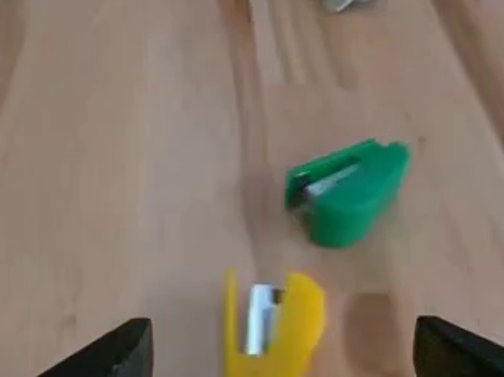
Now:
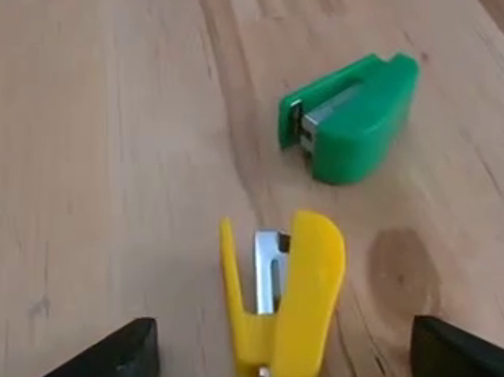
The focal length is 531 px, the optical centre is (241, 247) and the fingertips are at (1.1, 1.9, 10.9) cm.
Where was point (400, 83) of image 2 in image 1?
[392, 168]
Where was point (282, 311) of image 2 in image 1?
[267, 353]
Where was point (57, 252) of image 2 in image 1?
[86, 277]
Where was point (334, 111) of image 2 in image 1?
[334, 184]
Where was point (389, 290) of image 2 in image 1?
[360, 346]
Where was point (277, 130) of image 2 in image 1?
[283, 194]
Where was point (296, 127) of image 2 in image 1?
[300, 195]
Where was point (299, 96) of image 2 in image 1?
[306, 169]
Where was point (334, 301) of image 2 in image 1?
[312, 349]
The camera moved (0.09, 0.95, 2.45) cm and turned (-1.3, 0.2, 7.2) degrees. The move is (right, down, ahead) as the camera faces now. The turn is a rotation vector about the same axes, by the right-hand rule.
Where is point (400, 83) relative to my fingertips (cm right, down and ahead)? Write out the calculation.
Same point in image 1: (392, 168)
Lens distortion: small
Corrected for the turn = (392, 168) rotated by (1.3, -0.2, -7.2) degrees = (379, 137)
Parallax in y = 137 - 83 = 54 px
Pixels from centre = 137 - 247 = -110 px
Depth = (focal length * move down - pixels from centre * move ahead) / parallax = (531 * 0.95 - (-110) * 2.45) / 54 = (504.45 - (-269.5)) / 54 = 773.95 / 54 = 14.3 cm
Right of the camera = (x - centre x) * depth / focal length = (400 - 241) * 14.3 / 531 = 4.3 cm
Down from the camera = (y - centre y) * depth / focal length = (83 - 247) * 14.3 / 531 = -4.4 cm
Offset = (right, down, depth) - fingertips = (4.3, -4.4, 14.3) - (1.1, 1.9, 10.9) = (3.2, -6.3, 3.4) cm
Between the fingers? no
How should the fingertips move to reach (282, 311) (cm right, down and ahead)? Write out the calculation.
Same point in image 1: (267, 353)
Lens distortion: small
Corrected for the turn = (267, 353) rotated by (1.3, -0.2, -7.2) degrees = (277, 337)
Parallax in y = 337 - 311 = 26 px
Pixels from centre = 337 - 247 = 90 px
Depth = (focal length * move down - pixels from centre * move ahead) / parallax = (531 * 0.95 - 90 * 2.45) / 26 = (504.45 - 220.5) / 26 = 283.95 / 26 = 10.9 cm
Right of the camera = (x - centre x) * depth / focal length = (282 - 241) * 10.9 / 531 = 0.8 cm
Down from the camera = (y - centre y) * depth / focal length = (311 - 247) * 10.9 / 531 = 1.3 cm
Offset = (right, down, depth) - fingertips = (0.8, 1.3, 10.9) - (1.1, 1.9, 10.9) = (-0.3, -0.6, 0.0) cm
Between the fingers? yes
